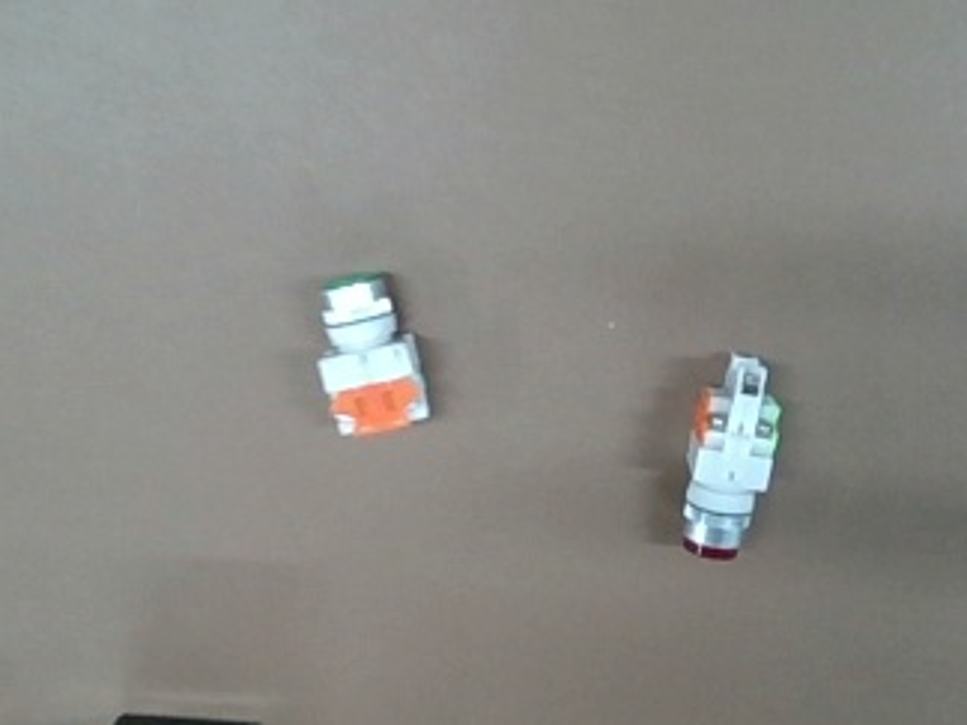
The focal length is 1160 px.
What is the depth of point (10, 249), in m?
0.49
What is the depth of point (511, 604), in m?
0.53
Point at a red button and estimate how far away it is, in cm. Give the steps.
Position in the image: (735, 454)
Endpoints: (711, 555), (751, 356)
Apparent span = sqrt((751 - 711)^2 + (555 - 356)^2) = 203 px
Real span: about 8.4 cm
Depth = focal length * real span / apparent span = 1160 * 8.4 / 203 = 48.0 cm
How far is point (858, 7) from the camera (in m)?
0.45
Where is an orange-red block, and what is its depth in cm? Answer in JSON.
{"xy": [371, 359], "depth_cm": 46.8}
